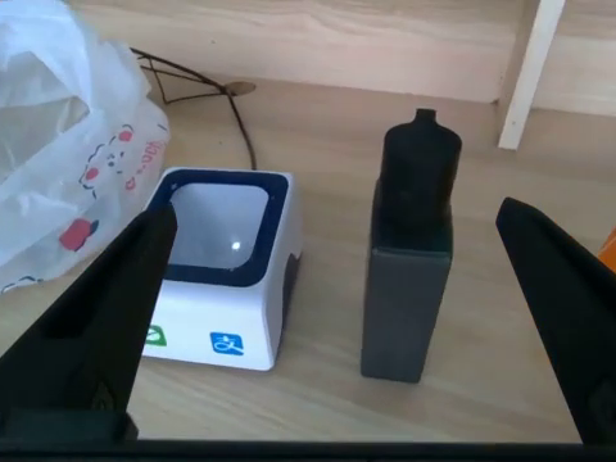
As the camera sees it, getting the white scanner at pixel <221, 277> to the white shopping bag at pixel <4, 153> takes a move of 27.9 cm to the left, 11.0 cm up and 22.2 cm forward.
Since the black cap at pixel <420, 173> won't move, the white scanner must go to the right in the image to meet it.
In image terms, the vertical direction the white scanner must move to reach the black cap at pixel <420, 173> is up.
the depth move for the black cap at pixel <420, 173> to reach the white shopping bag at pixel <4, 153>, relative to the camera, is farther
